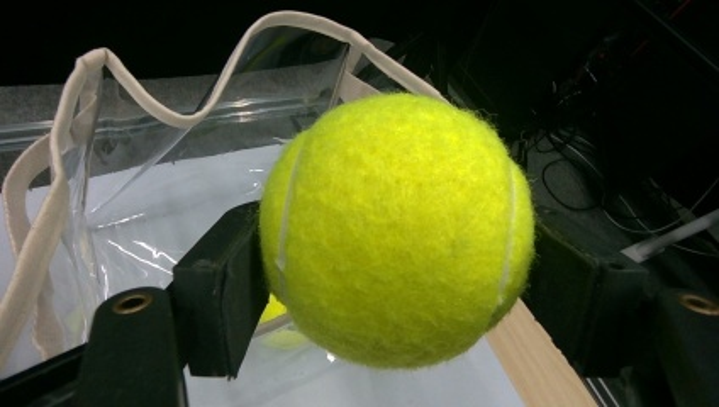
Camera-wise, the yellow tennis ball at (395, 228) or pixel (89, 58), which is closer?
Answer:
Should be the yellow tennis ball at (395, 228).
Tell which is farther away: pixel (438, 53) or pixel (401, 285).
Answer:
Probably pixel (438, 53).
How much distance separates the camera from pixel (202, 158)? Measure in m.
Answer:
Estimated at 0.420 m.
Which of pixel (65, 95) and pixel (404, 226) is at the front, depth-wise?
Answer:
It looks like pixel (404, 226) is nearer.
